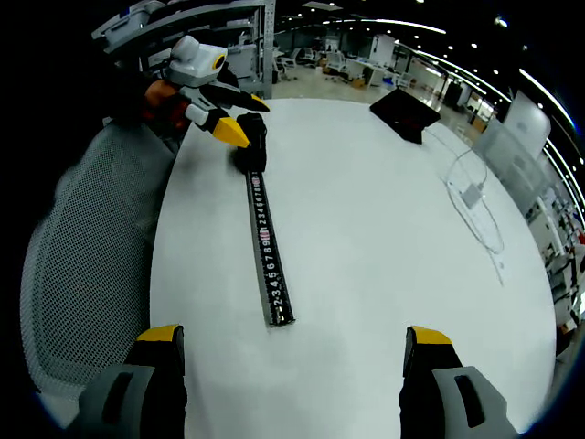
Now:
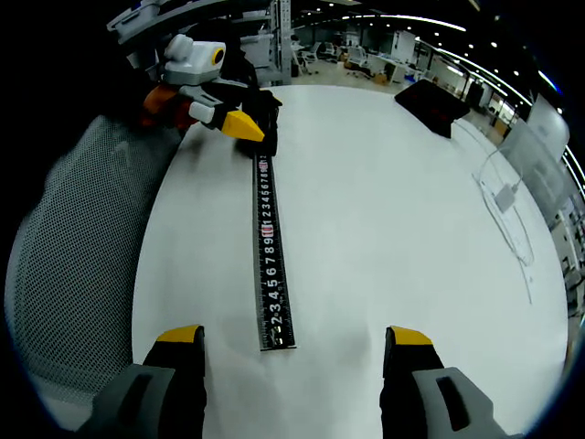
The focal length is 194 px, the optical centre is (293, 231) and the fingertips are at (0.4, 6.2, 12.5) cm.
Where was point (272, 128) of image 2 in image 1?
[262, 147]
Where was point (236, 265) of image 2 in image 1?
[240, 265]
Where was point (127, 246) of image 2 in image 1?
[135, 251]
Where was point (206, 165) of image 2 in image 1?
[202, 176]
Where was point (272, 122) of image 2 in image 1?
[262, 142]
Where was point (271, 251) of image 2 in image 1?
[269, 250]
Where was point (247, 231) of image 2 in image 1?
[246, 235]
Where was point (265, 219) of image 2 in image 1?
[262, 226]
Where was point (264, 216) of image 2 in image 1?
[261, 223]
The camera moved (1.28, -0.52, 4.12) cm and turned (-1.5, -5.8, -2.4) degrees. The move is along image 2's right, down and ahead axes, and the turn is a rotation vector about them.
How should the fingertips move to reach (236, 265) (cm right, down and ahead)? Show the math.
Same point in image 1: (240, 265)
Lens distortion: small
With the camera's turn undone = (240, 265) rotated by (1.5, 5.8, 2.4) degrees = (260, 257)
Disparity in x = 260 − 236 = 24 px
Pixels from centre = 260 − 293 = -33 px
Depth = (focal length × move right − pixels from centre × move ahead) ÷ disparity = (194 × 1.28 − (-33) × 4.12) ÷ 24 = (248.32 − (-135.96)) ÷ 24 = 384.28 ÷ 24 = 16.0 cm
Right of the camera ≈ -4.9 cm
Down from the camera ≈ 2.9 cm
Offset = (right, down, depth) − fingertips = (-4.9, 2.9, 16.0) − (0.4, 6.2, 12.5) = (-5.3, -3.3, 3.5) cm
Between the fingers? no
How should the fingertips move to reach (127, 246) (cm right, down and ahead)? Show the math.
Same point in image 1: (135, 251)
Lens distortion: too large to triangulate
Depth by eye ≈ 18.1 cm
Right of the camera ≈ -21.4 cm
Down from the camera ≈ 1.9 cm
Offset = (right, down, depth) − fingertips = (-21.4, 1.9, 18.1) − (0.4, 6.2, 12.5) = (-21.8, -4.3, 5.6) cm
Between the fingers? no
